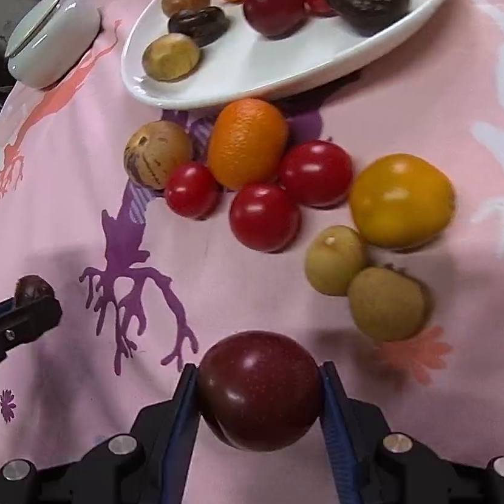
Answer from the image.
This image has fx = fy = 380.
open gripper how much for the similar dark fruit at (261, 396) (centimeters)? The similar dark fruit at (261, 396): about 3.5cm.
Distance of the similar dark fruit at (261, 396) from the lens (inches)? About 3.7in.
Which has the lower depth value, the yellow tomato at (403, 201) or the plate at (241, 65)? The yellow tomato is closer to the camera.
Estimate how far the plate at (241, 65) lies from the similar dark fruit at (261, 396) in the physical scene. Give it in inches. Best guess: 8.2in.
